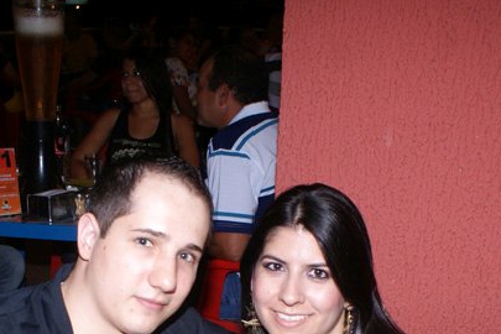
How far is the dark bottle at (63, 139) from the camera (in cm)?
318.4
